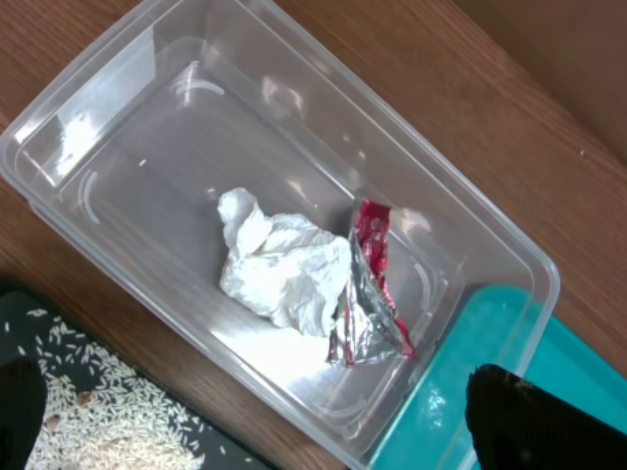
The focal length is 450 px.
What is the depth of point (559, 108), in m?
0.456
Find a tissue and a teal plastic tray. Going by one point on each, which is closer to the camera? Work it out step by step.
Tissue: pixel (288, 258), depth: about 31.5 cm
Teal plastic tray: pixel (428, 441), depth: about 35.9 cm
Comparison: 31.5 < 35.9
Closer: tissue
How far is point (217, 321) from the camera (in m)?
0.335
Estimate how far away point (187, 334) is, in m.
0.322
